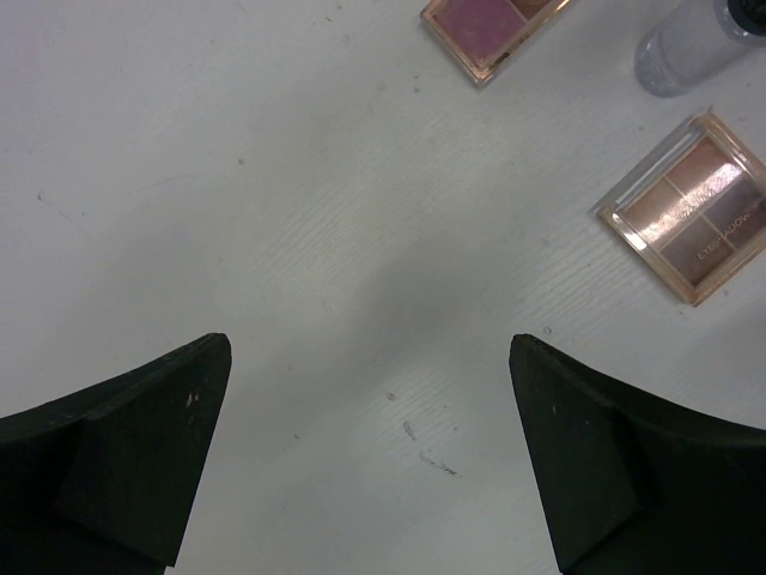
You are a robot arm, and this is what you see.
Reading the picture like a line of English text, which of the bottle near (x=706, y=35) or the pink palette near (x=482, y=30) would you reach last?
The bottle.

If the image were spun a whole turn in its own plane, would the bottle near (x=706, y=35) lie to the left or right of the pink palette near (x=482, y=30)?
Right.

